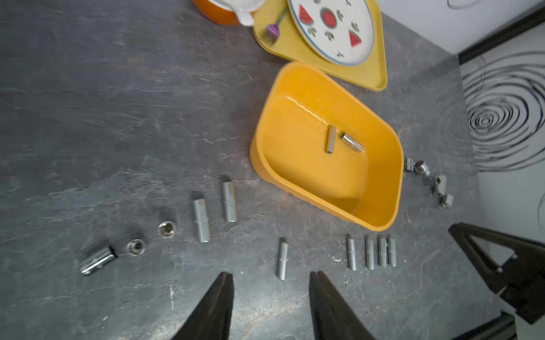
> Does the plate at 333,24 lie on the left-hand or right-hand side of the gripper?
I'm going with right.
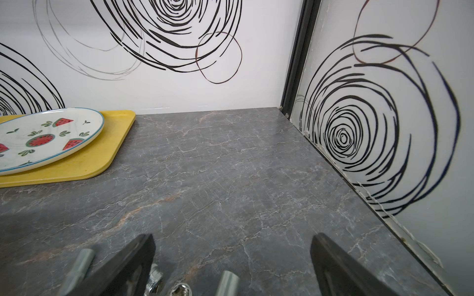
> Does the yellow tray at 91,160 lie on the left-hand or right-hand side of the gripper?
I'm going with left.
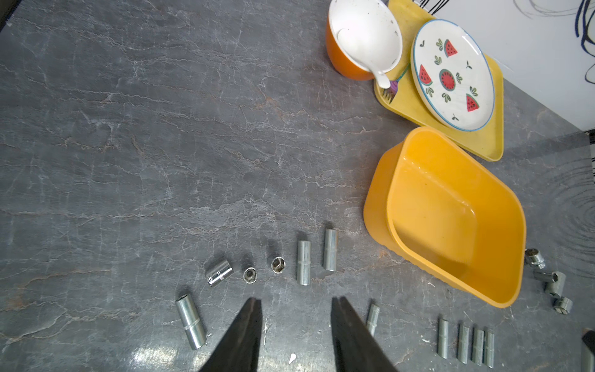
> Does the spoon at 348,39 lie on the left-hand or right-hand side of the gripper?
I'm going with right.
